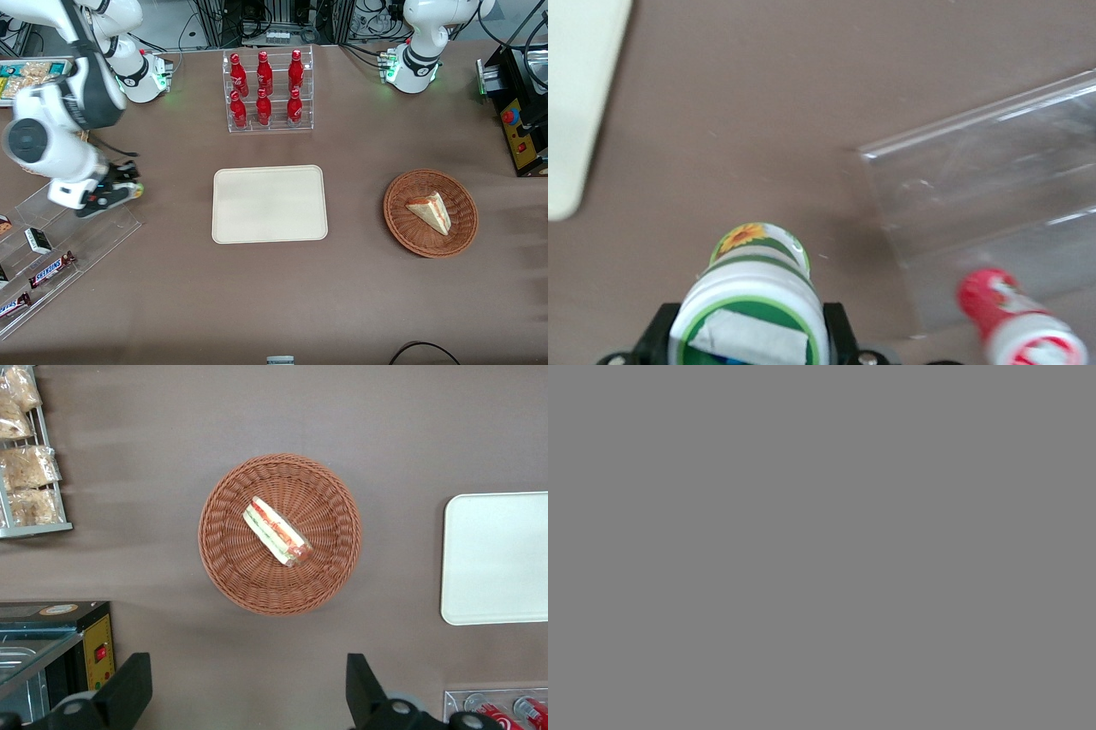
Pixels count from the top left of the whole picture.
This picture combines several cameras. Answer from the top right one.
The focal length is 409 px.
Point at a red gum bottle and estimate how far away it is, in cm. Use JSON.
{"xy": [1023, 342], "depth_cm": 26.7}
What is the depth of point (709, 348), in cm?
13.1
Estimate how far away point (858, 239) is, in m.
0.436
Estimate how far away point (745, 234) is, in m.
0.197
